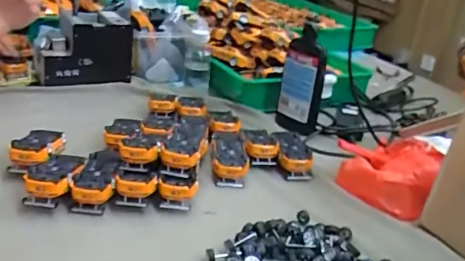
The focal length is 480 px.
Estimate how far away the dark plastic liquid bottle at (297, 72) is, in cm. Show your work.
Edge pixels: (310, 24), (292, 131)
Physical span ≈ 20.9 cm
Span in pixels = √((310 - 292)² + (131 - 24)²) = 109 px
Distance = focal length · physical span / span in pixels = 480 · 20.9 / 109 = 92.0 cm
